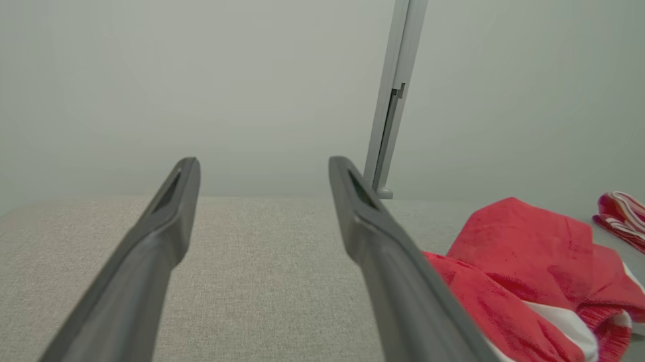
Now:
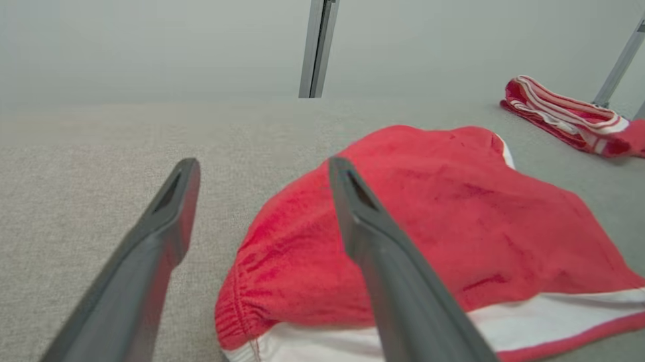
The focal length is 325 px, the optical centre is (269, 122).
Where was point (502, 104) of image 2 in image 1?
[596, 220]
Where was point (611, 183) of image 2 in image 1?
out of view
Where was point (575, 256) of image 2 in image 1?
out of view
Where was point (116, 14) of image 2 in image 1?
[194, 109]
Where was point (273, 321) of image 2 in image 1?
out of view
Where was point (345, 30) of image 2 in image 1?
[410, 125]
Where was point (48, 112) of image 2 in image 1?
[133, 210]
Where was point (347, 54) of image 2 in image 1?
[412, 148]
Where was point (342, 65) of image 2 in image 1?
[407, 159]
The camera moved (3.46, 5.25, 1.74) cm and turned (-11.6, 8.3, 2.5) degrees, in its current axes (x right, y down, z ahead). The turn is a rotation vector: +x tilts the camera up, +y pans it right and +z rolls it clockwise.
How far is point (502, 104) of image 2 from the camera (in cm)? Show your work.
Match in image 1: (596, 220)
Lens distortion: too large to triangulate
Depth ≈ 49.8 cm
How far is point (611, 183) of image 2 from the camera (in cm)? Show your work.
Match in image 1: out of view, so can't triangulate
Depth ≈ 33.3 cm
